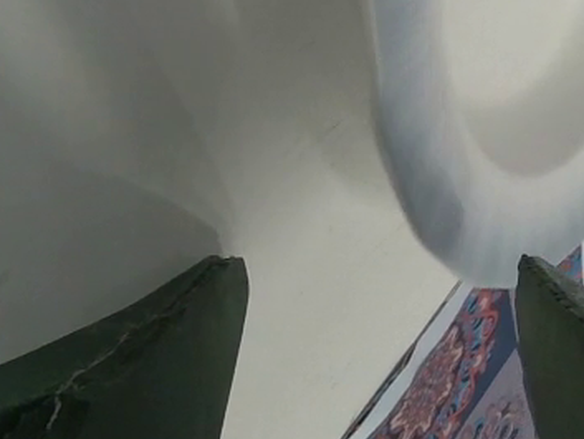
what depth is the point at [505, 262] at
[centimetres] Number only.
17.6

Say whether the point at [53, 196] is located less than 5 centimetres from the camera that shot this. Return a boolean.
false

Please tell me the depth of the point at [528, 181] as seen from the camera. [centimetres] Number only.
18.7

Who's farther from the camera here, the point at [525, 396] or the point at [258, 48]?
point at [525, 396]

